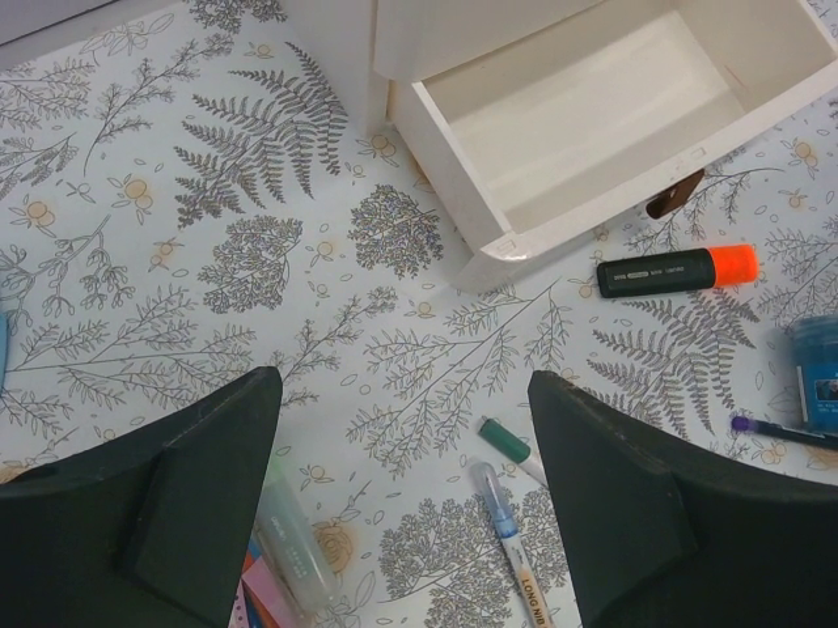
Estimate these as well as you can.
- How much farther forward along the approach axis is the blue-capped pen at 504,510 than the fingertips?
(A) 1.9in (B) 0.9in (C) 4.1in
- B
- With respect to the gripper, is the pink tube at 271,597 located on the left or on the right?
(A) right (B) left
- B
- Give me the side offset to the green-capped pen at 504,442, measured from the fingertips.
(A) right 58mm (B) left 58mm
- A
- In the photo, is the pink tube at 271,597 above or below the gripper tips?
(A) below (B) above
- A
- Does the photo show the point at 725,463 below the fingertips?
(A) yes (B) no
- A
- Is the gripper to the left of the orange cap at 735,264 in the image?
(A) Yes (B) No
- A
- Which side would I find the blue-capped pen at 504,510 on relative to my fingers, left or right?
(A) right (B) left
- A
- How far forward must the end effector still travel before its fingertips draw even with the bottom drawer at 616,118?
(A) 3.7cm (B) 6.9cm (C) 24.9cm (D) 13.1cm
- C
